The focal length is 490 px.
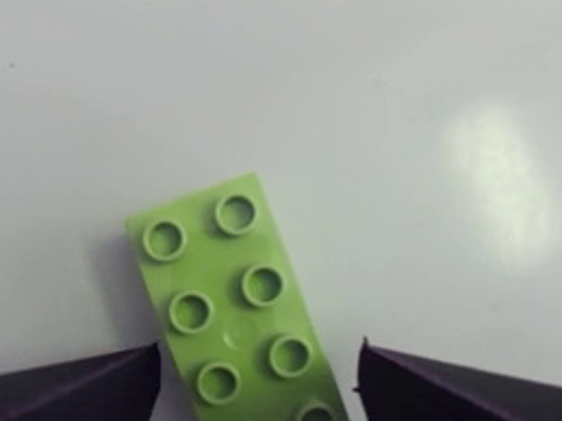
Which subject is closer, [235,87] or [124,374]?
[124,374]

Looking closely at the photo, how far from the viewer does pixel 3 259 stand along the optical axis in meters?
0.12

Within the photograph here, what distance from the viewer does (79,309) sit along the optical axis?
117 millimetres

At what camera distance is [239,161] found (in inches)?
4.98

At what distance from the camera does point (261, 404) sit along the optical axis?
100mm

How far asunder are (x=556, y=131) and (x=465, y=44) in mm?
40

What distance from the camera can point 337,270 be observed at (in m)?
0.13

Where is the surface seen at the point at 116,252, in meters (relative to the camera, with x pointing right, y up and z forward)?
(-0.042, -0.011, 0.120)

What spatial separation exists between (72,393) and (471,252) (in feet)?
0.35

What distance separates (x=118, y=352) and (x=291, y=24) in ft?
0.32

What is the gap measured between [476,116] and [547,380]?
83mm

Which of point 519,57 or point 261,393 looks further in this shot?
point 519,57

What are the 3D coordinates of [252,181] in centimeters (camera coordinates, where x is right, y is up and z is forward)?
(-0.6, 0.6, 10.6)

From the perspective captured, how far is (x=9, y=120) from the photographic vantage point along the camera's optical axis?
0.396ft

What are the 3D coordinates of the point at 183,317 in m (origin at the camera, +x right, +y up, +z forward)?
(-0.020, -0.022, 0.100)

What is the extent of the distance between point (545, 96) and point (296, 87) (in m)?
0.08

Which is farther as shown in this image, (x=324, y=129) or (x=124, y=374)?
(x=324, y=129)

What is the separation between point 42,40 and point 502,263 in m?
0.15

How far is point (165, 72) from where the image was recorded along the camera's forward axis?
12.7cm

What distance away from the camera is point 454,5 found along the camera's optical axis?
5.56 inches

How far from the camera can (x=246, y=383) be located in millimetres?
100
